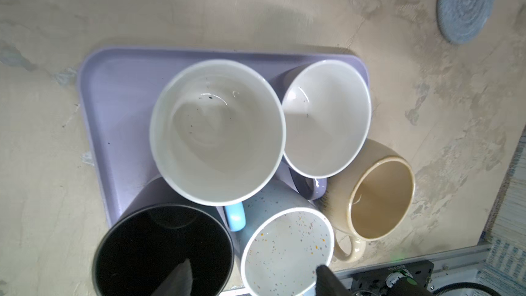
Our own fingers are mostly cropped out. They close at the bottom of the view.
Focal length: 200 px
<question>Sideways, where's the grey-blue crochet coaster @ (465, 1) compared to the fingertips? [inches] Answer in a sentence.</question>
<answer>The lateral shift required before the jaws line up with the grey-blue crochet coaster is 12 inches right.</answer>
<question>Determine if the end effector, advanced 10 inches along its pointing direction, would still be short of the beige cup.</question>
<answer>no</answer>
<question>What's the image-vertical offset of the grey-blue crochet coaster from the gripper's line in the wrist camera? [inches] Answer in a sentence.</question>
<answer>In the gripper's frame, the grey-blue crochet coaster sits relative to its pointing line, up or down, at 6 inches up.</answer>
<question>how far sideways is the beige cup from the tool tip
[inches] Answer in a sentence.</question>
<answer>Taken left-right from the claw, the beige cup is located 5 inches right.</answer>
